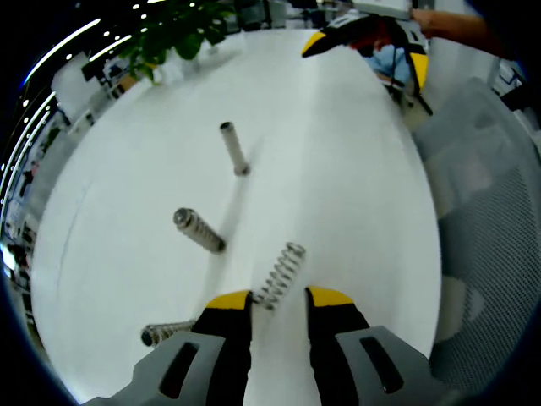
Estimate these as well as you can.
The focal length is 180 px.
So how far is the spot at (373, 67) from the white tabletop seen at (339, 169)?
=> 0.939 meters
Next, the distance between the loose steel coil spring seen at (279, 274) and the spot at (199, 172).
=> 0.137 meters
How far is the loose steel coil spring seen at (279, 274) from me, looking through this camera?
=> 0.127 meters
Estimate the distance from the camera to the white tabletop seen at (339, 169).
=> 0.168 meters
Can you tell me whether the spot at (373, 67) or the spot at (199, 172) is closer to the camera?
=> The spot at (199, 172)
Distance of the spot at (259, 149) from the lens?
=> 0.191 meters
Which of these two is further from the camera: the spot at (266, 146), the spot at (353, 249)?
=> The spot at (266, 146)
